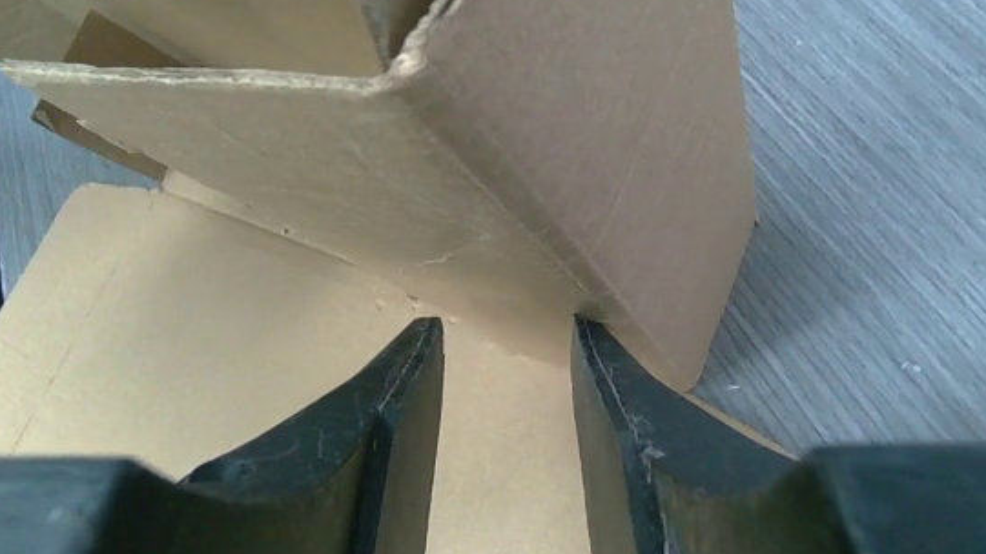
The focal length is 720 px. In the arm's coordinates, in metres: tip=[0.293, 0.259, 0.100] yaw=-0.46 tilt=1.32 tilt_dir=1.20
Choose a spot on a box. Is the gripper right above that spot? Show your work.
Box: at (441, 15)
Going straight down, the gripper lands at: (501, 329)
Error right in the image ≈ 0.025 m, ignoring height (the point only appears left of the landing spot because of the viewpoint)
Error up in the image ≈ 0.000 m
Image right, in the arm's axes = (cos(yaw), sin(yaw)) = (cos(-0.46), sin(-0.46)) = (0.896, -0.444)
Image up, in the arm's axes = (-sin(yaw), cos(yaw)) = (0.444, 0.896)
Move = error right * image right + error up * image up = 0.025 * (0.896, -0.444) + 0.000 * (0.444, 0.896) = (0.022, -0.011) m
Target = tip + move = (0.293, 0.259) + (0.022, -0.011) = (0.315, 0.248) m
Distance to move = sqrt(0.022^2 + (-0.011)^2) = 0.025 m
Lined up (within 0.02 m)? 0.025 >= 0.02, so no
